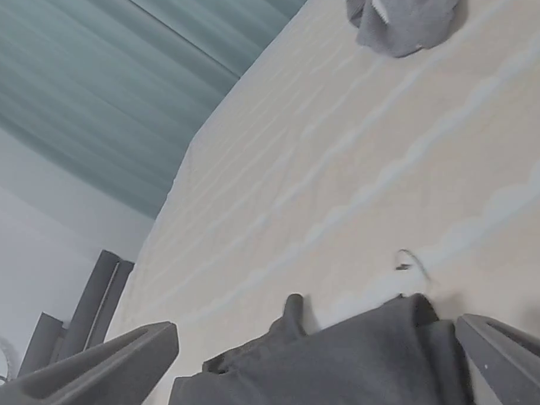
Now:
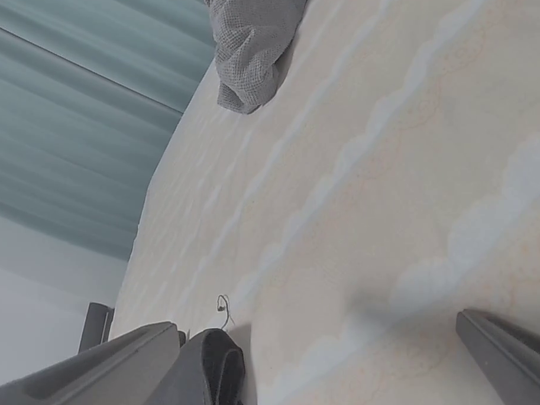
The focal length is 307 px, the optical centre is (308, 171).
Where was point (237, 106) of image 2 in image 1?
[385, 46]
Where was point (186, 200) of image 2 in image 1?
[278, 150]
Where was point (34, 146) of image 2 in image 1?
[80, 84]
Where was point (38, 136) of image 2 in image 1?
[86, 75]
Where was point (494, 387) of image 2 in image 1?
on the gripper
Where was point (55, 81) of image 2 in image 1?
[115, 21]
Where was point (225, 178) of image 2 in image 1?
[367, 121]
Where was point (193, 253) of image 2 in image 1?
[306, 203]
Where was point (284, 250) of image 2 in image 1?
out of view
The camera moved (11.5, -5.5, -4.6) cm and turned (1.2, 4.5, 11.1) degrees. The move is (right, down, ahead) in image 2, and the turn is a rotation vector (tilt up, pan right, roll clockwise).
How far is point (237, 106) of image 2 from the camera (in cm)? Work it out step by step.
Same point in image 1: (385, 46)
Lens distortion: too large to triangulate
Depth ~ 34.9 cm
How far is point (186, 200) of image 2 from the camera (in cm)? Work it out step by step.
Same point in image 1: (278, 150)
Lens distortion: too large to triangulate
Depth ~ 46.8 cm
